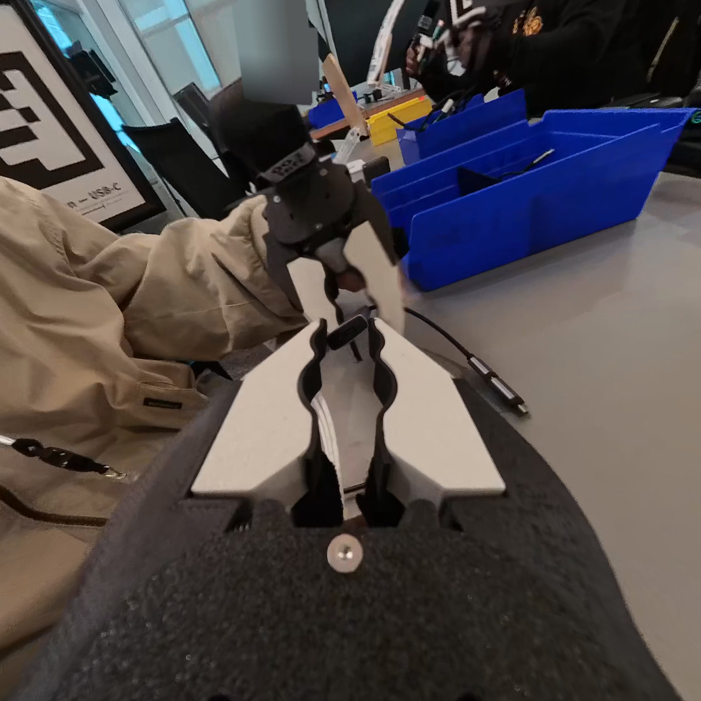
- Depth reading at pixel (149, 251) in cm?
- roughly 35.8 centimetres
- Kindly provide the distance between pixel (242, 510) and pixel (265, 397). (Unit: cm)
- roughly 3.2 centimetres
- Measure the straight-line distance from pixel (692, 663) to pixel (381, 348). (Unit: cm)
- roughly 18.5 centimetres
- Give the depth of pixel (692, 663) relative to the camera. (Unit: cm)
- roughly 12.3 centimetres
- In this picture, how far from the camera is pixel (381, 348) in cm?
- roughly 11.1 centimetres
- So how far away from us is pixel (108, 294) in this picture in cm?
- roughly 33.6 centimetres
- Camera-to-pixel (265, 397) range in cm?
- roughly 8.7 centimetres
